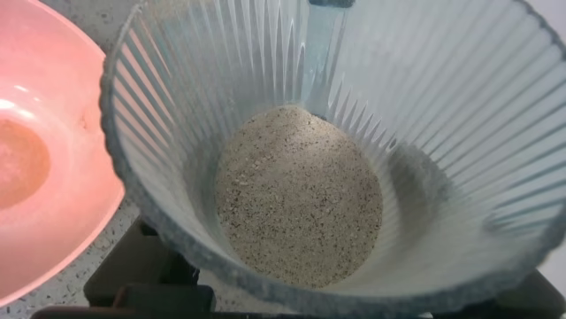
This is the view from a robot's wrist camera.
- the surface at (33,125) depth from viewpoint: 6.9in
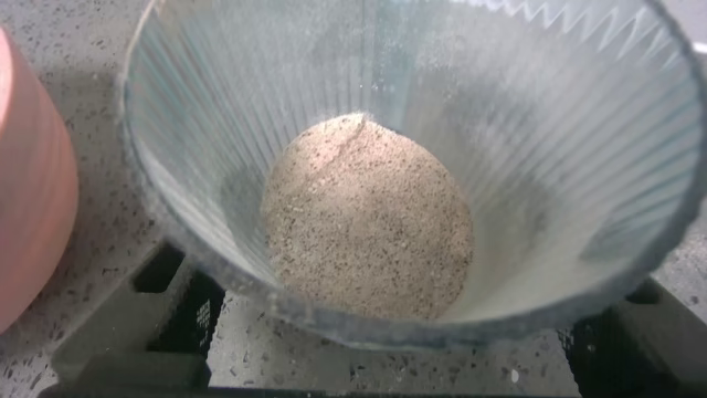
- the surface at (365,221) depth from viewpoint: 6.0in
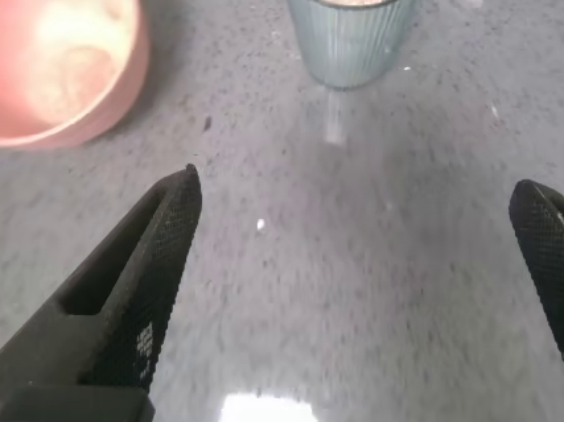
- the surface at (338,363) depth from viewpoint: 11.2in
